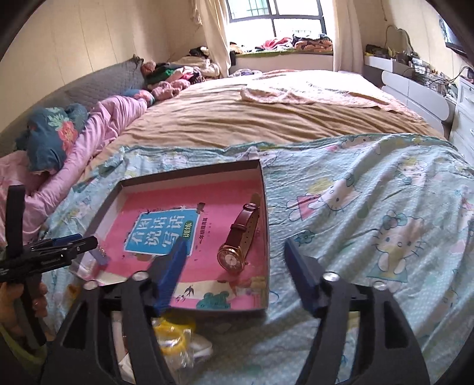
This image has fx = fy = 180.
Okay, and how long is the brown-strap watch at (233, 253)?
Approx. 8.3 cm.
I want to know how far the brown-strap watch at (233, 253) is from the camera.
Approx. 18.3 cm.
